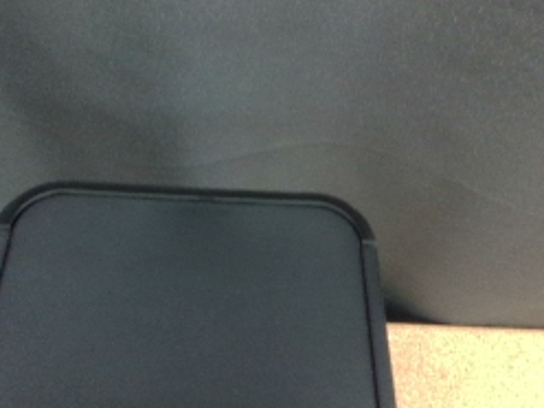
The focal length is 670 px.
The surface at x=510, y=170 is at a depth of 0.360 metres.
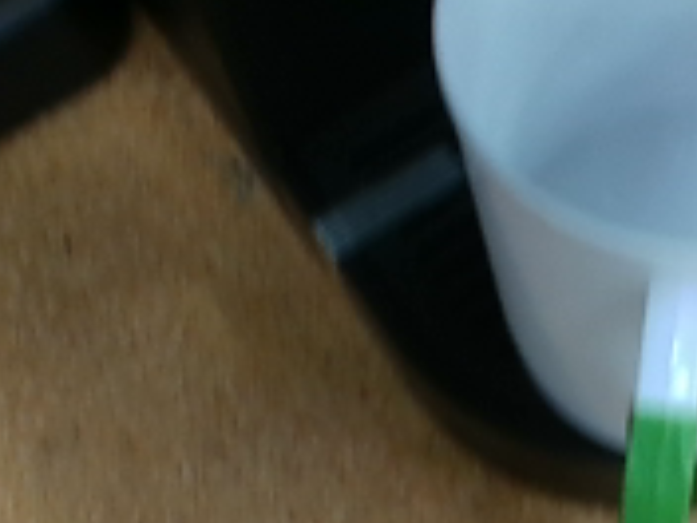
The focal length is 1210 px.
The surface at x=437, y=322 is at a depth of 0.234 metres.
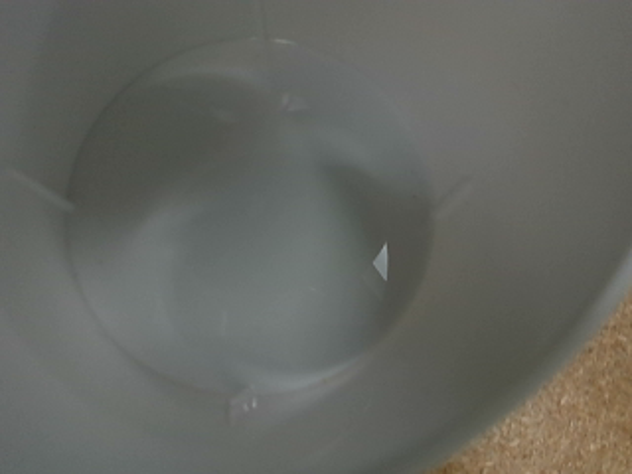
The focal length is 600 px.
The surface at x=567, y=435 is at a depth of 0.162 metres.
